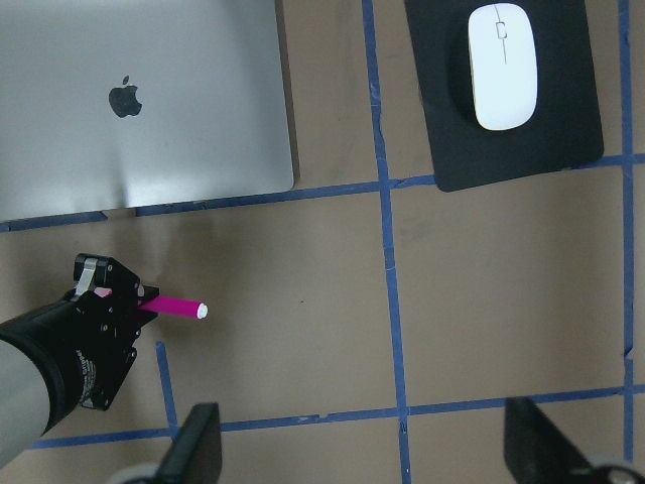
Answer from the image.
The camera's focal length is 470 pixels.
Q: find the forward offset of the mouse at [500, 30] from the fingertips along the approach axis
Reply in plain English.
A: The gripper's remaining advance to be level with the mouse at [500, 30] is 28.2 cm.
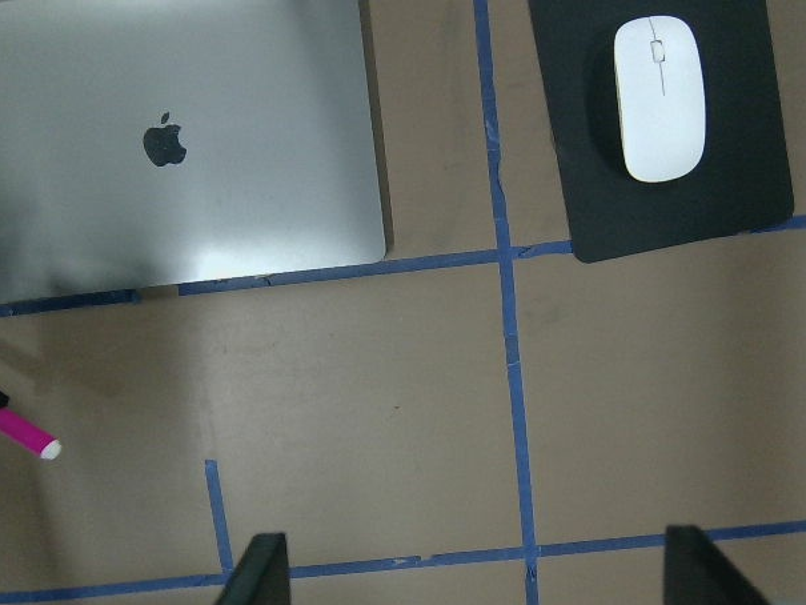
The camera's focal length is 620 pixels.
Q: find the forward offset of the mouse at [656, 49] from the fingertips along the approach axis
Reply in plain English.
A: The gripper's remaining advance to be level with the mouse at [656, 49] is 28.5 cm.
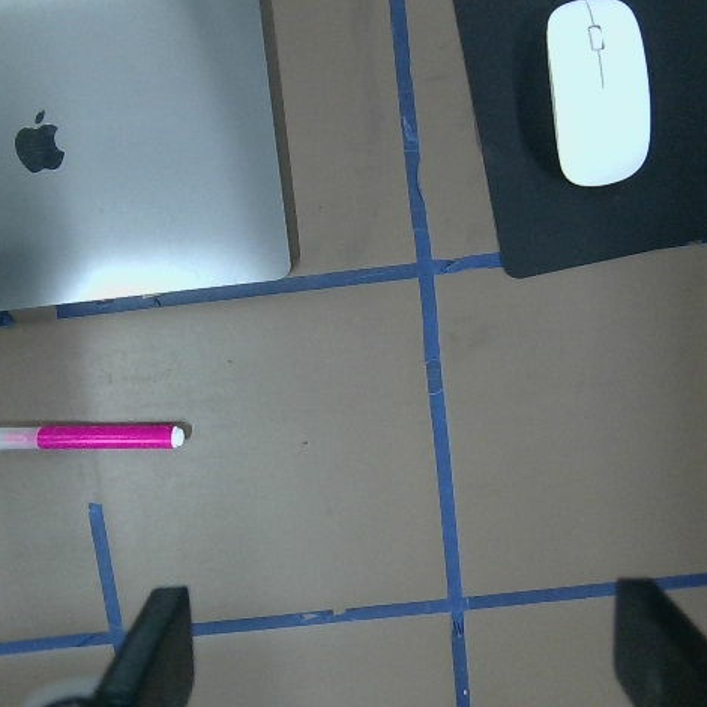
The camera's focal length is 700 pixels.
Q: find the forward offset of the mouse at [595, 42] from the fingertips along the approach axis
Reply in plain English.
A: The gripper's remaining advance to be level with the mouse at [595, 42] is 28.3 cm.
